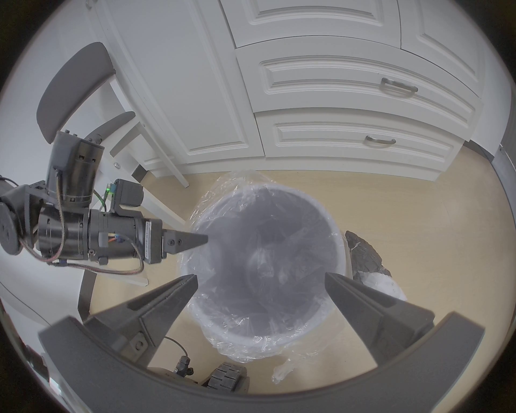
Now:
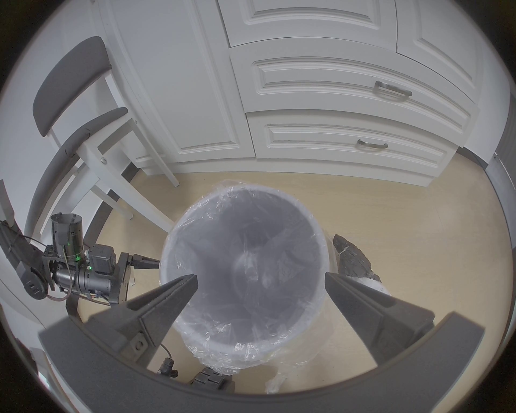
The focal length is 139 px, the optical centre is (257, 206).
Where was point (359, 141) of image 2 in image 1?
[367, 137]
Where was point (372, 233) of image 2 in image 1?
[381, 229]
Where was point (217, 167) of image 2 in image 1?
[226, 167]
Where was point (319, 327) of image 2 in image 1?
[332, 322]
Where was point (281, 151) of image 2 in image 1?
[290, 149]
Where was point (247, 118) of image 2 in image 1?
[255, 118]
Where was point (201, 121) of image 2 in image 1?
[210, 123]
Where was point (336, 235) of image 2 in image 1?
[348, 232]
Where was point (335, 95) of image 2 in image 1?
[343, 93]
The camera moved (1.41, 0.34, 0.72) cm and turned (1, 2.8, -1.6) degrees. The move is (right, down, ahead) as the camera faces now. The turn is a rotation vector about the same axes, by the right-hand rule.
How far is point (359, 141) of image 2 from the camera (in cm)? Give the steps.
Match in image 1: (367, 137)
Lens distortion: too large to triangulate
Depth ≈ 34.6 cm
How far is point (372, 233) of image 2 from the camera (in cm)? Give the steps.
Match in image 1: (381, 229)
Lens distortion: too large to triangulate
Depth ≈ 36.0 cm
